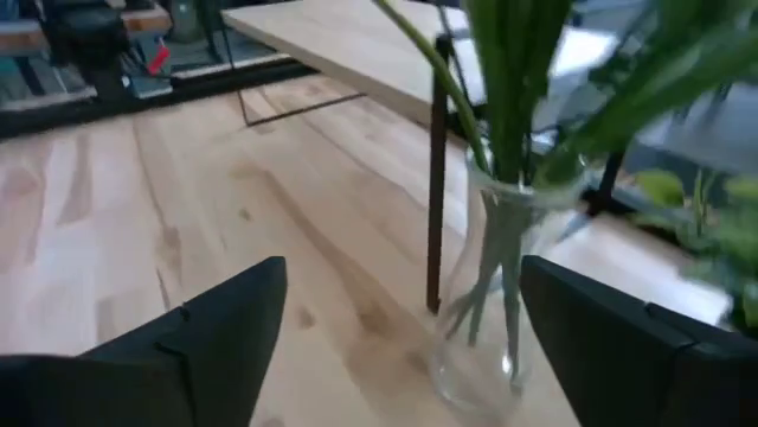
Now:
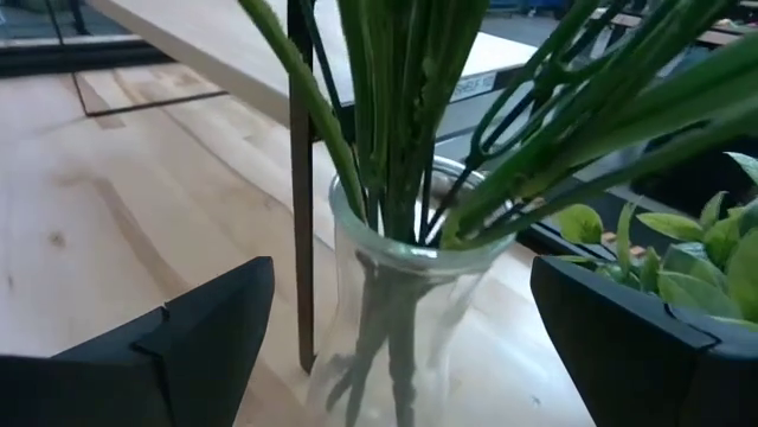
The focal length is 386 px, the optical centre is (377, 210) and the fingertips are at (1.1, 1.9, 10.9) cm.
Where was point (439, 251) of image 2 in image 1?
[535, 190]
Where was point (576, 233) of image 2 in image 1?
[660, 198]
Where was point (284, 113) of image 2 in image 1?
[415, 107]
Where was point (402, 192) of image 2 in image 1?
[513, 155]
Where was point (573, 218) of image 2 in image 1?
[657, 186]
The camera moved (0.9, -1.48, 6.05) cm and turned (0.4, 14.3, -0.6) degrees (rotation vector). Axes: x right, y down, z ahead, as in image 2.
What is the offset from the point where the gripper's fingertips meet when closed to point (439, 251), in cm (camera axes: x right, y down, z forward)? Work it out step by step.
Same point in image 1: (535, 190)
Lens distortion: small
With the camera's turn undone = (535, 190) rotated by (-0.4, -14.3, 0.6) degrees = (431, 195)
Shift in y = 195 - 251 = -56 px
Pixels from centre = 195 - 210 = -15 px
Depth = (focal length × move down - pixels from centre × move ahead) / shift = (386 × (-1.48) - (-15) × 6.05) / (-56) = (-571.28 - (-90.75)) / (-56) = -480.53 / (-56) = 8.6 cm
Right of the camera = (x - centre x) × depth / focal length = (439 - 377) × 8.6 / 386 = 1.4 cm
Down from the camera = (y - centre y) × depth / focal length = (251 - 210) × 8.6 / 386 = 0.9 cm
Offset = (right, down, depth) - fingertips = (1.4, 0.9, 8.6) - (1.1, 1.9, 10.9) = (0.3, -1.0, -2.3) cm
Between the fingers? maybe
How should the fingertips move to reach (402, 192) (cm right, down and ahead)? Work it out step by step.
Same point in image 1: (513, 155)
Lens distortion: small
With the camera's turn undone = (513, 155) rotated by (-0.4, -14.3, 0.6) degrees = (412, 161)
Shift in y = 161 - 192 = -31 px
Pixels from centre = 161 - 210 = -49 px
Depth = (focal length × move down - pixels from centre × move ahead) / shift = (386 × (-1.48) - (-49) × 6.05) / (-31) = (-571.28 - (-296.45)) / (-31) = -274.83 / (-31) = 8.9 cm
Right of the camera = (x - centre x) × depth / focal length = (402 - 377) × 8.9 / 386 = 0.6 cm
Down from the camera = (y - centre y) × depth / focal length = (192 - 210) × 8.9 / 386 = -0.4 cm
Offset = (right, down, depth) - fingertips = (0.6, -0.4, 8.9) - (1.1, 1.9, 10.9) = (-0.5, -2.3, -2.0) cm
Between the fingers? no
